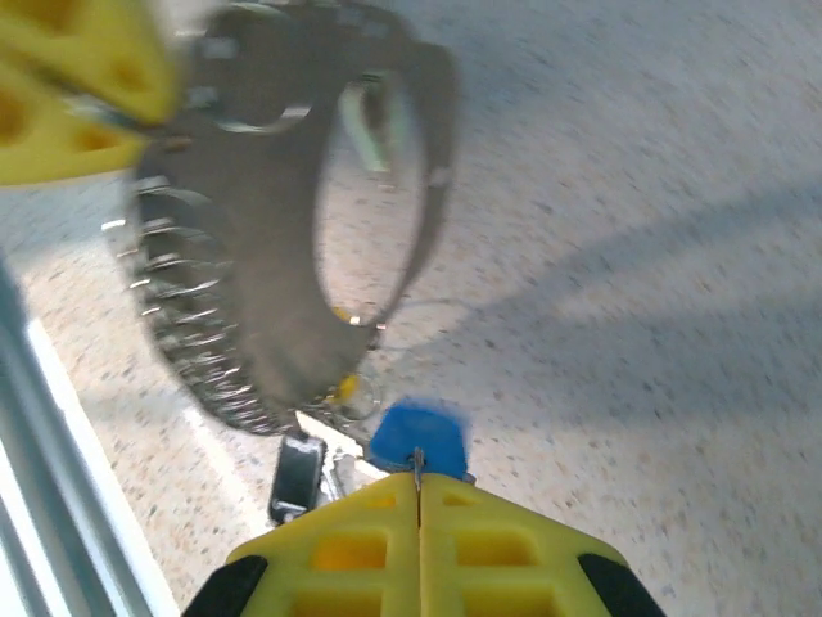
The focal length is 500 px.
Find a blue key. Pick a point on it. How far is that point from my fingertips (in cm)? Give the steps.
Where the fingertips would meet: pixel (420, 500), depth ≈ 9.3 cm
Blue key: pixel (427, 424), depth ≈ 11.9 cm
Ahead = object depth - fingertip depth = 11.9 - 9.3 = 2.6 cm
Right of the fingertips ≈ 0.2 cm
Down from the fingertips ≈ -0.8 cm
Straight-line distance = √(ahead² + right² + down²) = √(2.6² + 0.2² + (-0.8)²) = 2.7 cm
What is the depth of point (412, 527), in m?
0.070
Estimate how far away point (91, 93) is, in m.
0.087
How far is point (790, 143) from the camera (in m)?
0.239
